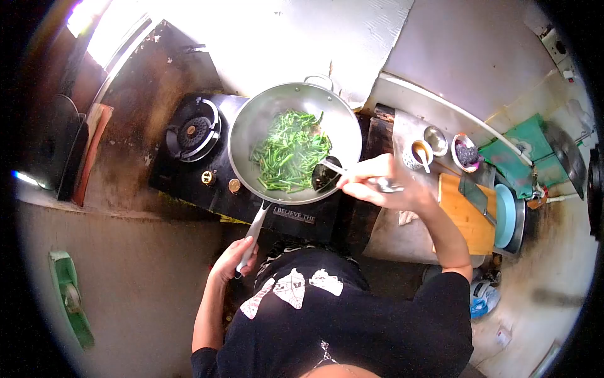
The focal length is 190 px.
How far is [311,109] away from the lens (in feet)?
1.888

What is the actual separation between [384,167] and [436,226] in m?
0.135

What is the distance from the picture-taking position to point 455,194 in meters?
0.558

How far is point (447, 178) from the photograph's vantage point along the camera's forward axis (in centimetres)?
57.0

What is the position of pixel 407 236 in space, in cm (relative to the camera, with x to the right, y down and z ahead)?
(31.7, 14.5, 55.8)

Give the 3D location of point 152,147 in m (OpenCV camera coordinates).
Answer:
(-0.652, -0.186, 0.588)

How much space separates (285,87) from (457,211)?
28.21 inches

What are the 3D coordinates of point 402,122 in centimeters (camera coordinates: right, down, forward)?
(33.5, -25.3, 61.0)

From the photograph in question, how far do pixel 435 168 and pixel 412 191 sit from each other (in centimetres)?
49.0

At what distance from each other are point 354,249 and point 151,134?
881 mm

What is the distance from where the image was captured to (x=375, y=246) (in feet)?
1.827

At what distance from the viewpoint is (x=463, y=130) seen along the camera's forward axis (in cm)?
57.2

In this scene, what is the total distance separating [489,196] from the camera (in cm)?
56.1

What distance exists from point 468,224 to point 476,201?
105 millimetres

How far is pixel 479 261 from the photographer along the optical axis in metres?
0.567

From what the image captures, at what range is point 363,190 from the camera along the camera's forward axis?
0.259 m

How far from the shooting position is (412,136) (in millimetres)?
602
